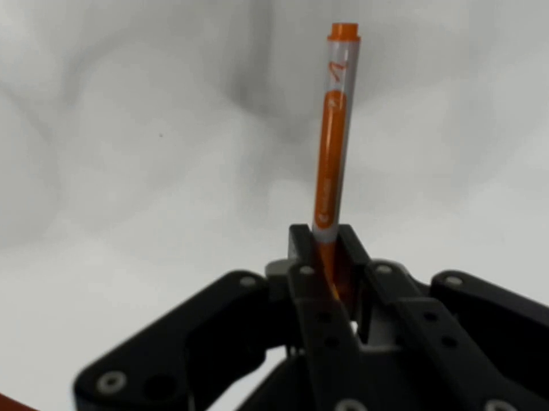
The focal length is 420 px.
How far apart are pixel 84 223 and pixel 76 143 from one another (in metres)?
0.059

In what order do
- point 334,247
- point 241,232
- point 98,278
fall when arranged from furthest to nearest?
point 98,278
point 241,232
point 334,247

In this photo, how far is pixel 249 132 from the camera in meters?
0.238

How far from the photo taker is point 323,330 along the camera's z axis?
0.094 metres

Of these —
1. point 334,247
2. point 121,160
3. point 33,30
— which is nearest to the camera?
point 334,247

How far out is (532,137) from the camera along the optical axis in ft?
0.772

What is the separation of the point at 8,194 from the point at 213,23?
177 millimetres

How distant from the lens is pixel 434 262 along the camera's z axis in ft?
0.926

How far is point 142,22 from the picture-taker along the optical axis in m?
0.209

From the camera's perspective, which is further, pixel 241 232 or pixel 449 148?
pixel 241 232

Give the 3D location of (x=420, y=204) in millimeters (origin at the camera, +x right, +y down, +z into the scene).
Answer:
(87, 0, 260)

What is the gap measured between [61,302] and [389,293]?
28.5 centimetres

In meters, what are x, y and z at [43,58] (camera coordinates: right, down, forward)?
(-0.125, -0.080, 0.219)

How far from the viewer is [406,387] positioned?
0.285 ft

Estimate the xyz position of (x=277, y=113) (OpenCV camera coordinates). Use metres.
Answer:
(0.001, -0.051, 0.232)

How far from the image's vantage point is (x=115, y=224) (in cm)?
27.5

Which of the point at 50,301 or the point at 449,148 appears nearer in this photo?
the point at 449,148

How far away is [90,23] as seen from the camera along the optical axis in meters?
0.209

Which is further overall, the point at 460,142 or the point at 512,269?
the point at 512,269

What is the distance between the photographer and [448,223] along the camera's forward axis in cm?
26.6

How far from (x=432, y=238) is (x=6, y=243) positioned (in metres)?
0.292

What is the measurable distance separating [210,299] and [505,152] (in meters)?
0.201

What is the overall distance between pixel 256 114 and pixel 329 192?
0.099 meters
